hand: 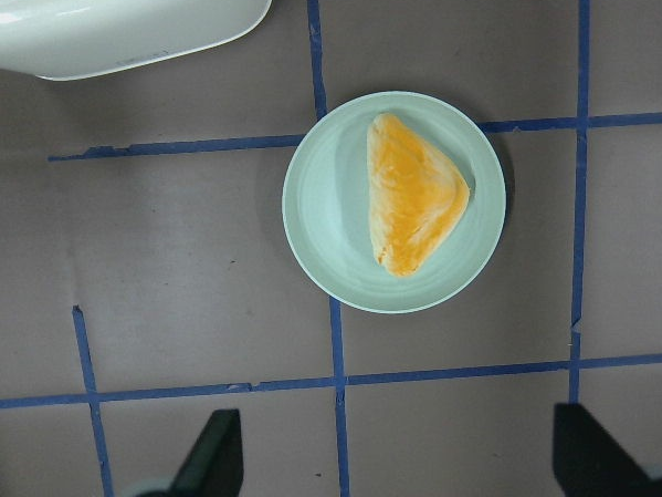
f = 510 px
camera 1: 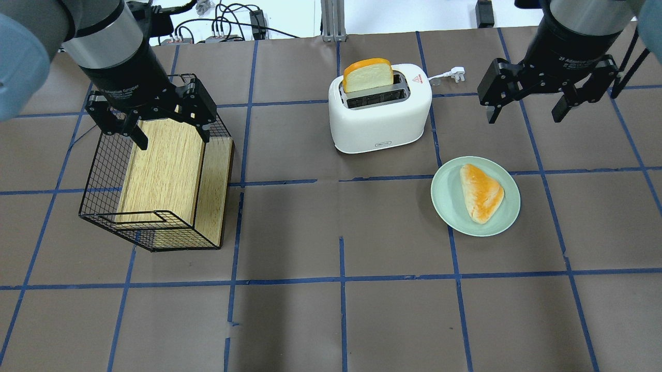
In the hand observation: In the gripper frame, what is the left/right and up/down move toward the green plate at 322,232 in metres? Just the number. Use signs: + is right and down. [-0.046, -0.025]
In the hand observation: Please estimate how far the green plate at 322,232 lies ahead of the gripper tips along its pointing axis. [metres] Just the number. 0.313
